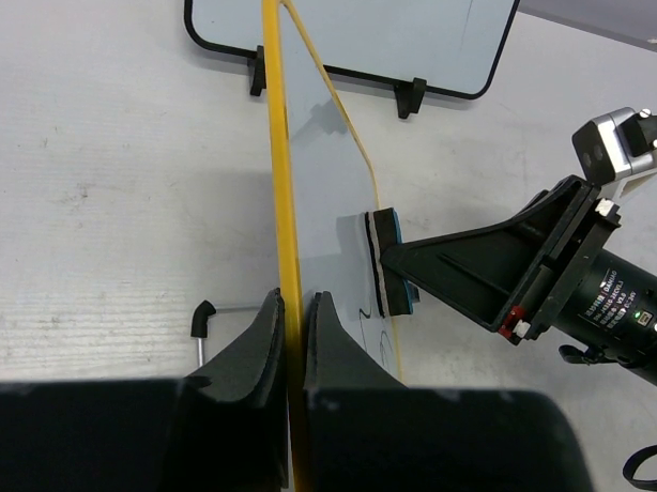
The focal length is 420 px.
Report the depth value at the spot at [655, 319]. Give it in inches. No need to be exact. ~9 inches.
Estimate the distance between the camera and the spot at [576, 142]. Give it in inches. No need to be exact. ~11 inches.
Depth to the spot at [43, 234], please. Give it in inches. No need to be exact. ~11 inches.
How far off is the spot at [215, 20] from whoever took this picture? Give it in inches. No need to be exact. ~12 inches.
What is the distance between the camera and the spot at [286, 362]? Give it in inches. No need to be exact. ~4 inches.
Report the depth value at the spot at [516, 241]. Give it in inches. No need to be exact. ~10 inches.
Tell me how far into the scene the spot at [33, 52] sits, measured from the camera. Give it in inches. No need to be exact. ~12 inches.
